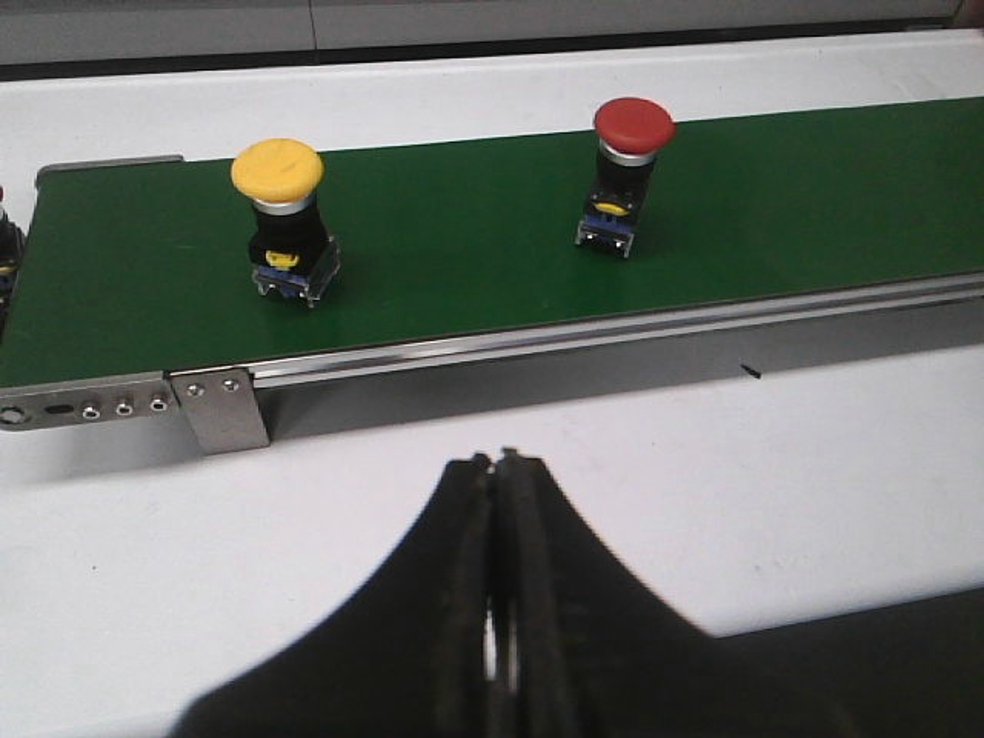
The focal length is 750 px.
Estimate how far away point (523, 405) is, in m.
0.424
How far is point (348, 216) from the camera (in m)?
0.413
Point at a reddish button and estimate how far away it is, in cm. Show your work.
Location: (631, 123)
Endpoints: (595, 126), (674, 126)
Size in pixels = 674 - 595 = 79 px
Actual size ≈ 3.6 cm
Depth = focal length * actual size / size in pixels = 750 * 3.6 / 79 = 34.2 cm
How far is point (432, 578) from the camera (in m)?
0.081
